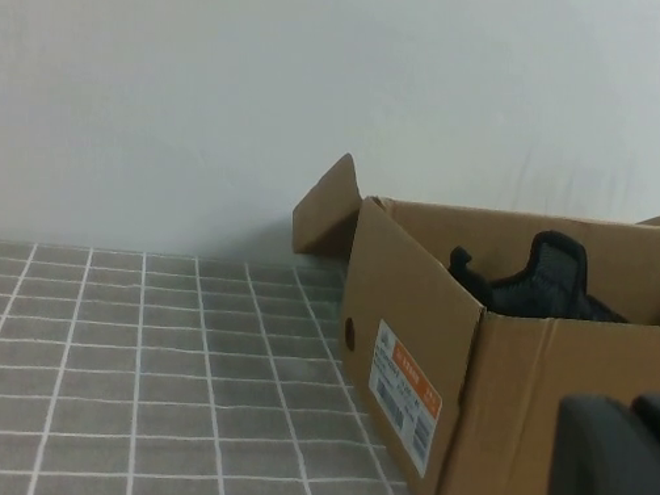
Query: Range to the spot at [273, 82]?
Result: 73.5 cm
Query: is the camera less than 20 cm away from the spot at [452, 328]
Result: no
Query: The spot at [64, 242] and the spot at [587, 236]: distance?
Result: 46.6 cm
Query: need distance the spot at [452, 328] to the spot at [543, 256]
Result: 18.1 cm
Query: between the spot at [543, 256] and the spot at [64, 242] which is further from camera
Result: the spot at [64, 242]
